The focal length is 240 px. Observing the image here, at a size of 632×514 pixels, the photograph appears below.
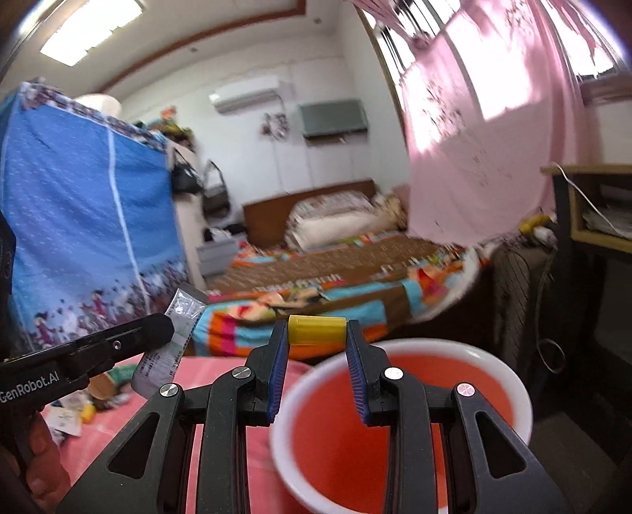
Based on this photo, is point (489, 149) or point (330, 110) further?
point (330, 110)

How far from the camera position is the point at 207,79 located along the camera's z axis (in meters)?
2.203

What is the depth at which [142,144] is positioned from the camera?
1280 millimetres

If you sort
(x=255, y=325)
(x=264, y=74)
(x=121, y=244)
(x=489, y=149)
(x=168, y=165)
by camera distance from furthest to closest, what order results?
1. (x=264, y=74)
2. (x=168, y=165)
3. (x=121, y=244)
4. (x=489, y=149)
5. (x=255, y=325)

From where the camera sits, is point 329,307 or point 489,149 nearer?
point 329,307

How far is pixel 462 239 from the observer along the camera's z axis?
44.48 inches

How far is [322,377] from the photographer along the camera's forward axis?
29.5 centimetres

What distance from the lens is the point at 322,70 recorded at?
225.0 cm

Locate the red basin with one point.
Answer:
[345, 451]

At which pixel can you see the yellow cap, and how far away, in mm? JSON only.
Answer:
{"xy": [316, 330], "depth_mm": 113}

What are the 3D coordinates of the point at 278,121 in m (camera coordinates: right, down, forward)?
(-0.391, -1.590, 2.365)

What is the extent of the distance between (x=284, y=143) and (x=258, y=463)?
272.8cm

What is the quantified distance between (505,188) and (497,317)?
59.6 centimetres

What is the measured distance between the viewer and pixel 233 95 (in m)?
2.133

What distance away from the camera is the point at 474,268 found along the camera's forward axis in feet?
1.903

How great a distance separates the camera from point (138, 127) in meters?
1.290

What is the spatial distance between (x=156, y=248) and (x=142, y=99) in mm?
2740

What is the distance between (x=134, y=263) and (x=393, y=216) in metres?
1.969

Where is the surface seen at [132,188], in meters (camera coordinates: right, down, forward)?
(-1.130, -0.472, 1.152)
